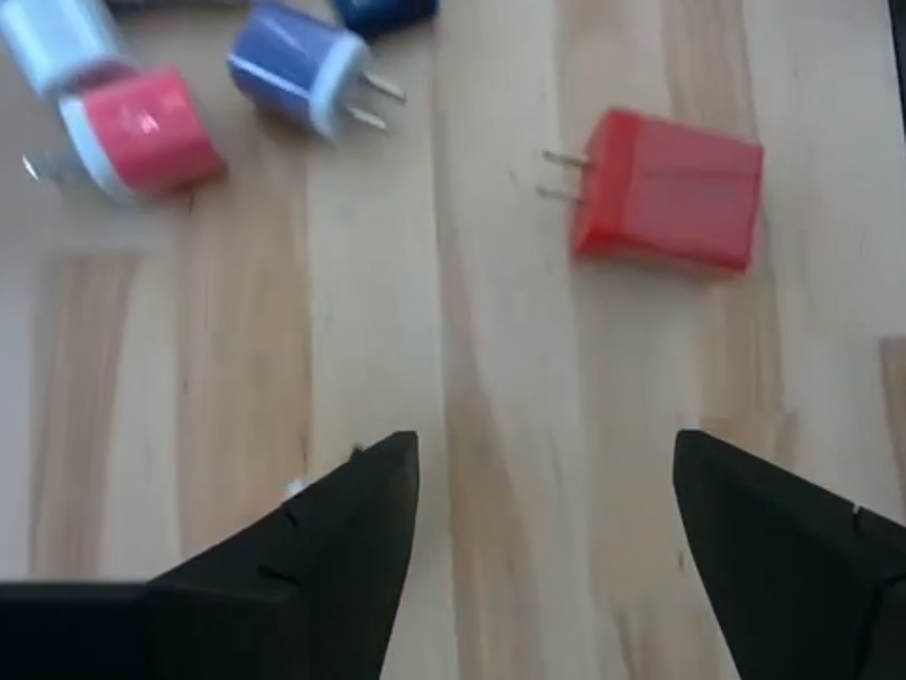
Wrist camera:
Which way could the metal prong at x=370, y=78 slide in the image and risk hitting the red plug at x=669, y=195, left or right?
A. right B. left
A
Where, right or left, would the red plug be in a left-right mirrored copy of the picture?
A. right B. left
B
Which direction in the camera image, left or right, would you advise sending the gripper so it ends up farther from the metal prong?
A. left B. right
B
